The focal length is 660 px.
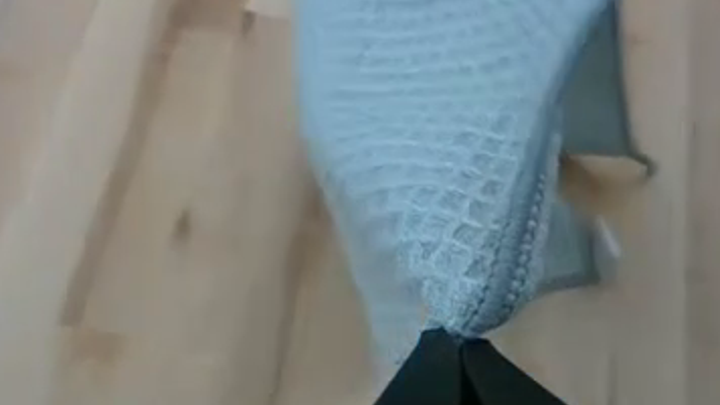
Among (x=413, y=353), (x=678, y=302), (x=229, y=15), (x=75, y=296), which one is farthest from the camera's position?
(x=229, y=15)

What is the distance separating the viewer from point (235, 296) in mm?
364

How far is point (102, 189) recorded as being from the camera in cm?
38.0

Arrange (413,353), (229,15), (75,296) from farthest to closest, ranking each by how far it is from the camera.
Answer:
(229,15)
(75,296)
(413,353)

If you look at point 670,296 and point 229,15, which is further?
point 229,15

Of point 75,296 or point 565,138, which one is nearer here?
point 75,296

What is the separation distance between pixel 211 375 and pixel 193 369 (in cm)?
1.0

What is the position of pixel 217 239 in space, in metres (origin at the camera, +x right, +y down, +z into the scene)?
(-0.080, 0.022, 0.376)

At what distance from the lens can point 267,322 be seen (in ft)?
1.18

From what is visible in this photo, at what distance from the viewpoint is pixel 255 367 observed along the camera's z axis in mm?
350

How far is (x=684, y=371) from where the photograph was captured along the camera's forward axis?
1.227 feet

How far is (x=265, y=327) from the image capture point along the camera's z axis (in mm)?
359

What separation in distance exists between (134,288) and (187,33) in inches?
6.61

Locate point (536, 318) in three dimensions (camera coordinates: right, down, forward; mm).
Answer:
(104, 69, 378)

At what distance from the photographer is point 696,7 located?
48.6 cm

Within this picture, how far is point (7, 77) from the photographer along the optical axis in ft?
1.32

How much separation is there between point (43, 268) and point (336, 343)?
0.535ft

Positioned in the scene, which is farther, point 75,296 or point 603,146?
point 603,146

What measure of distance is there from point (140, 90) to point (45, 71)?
56 mm

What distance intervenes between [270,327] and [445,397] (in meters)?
0.29

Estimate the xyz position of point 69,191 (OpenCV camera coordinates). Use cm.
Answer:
(-16.3, -0.6, 37.7)

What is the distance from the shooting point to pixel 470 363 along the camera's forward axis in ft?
0.30

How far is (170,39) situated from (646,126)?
12.48 inches
